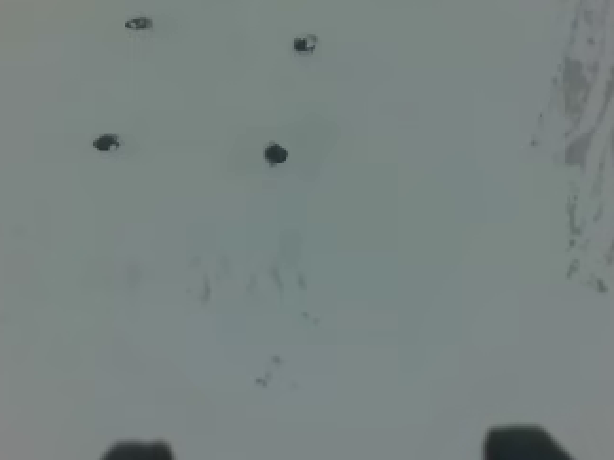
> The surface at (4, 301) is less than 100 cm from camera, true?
yes
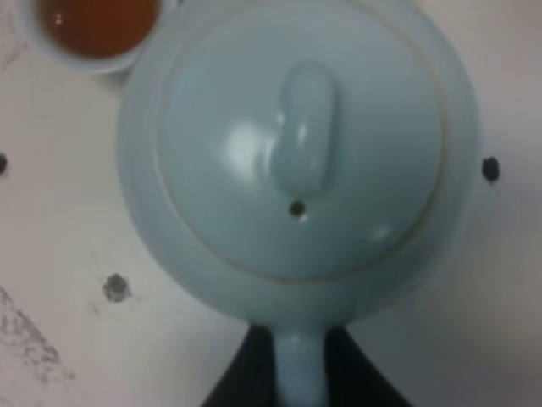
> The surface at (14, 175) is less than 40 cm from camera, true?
yes
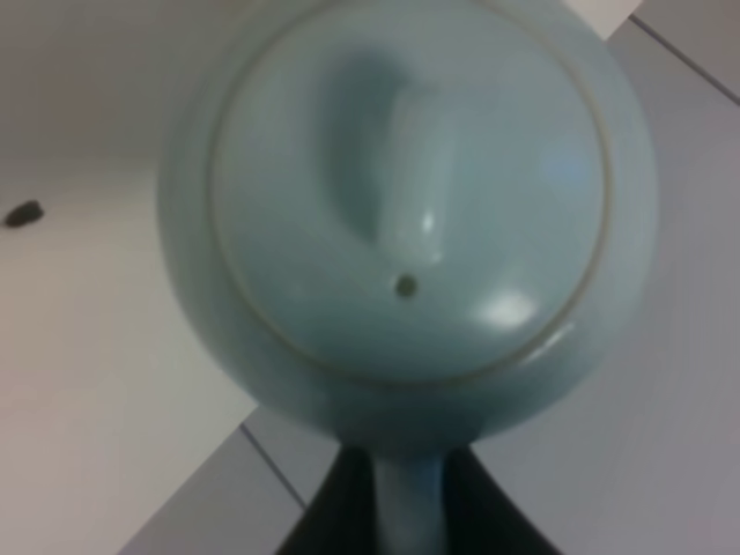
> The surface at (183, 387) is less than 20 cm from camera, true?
no
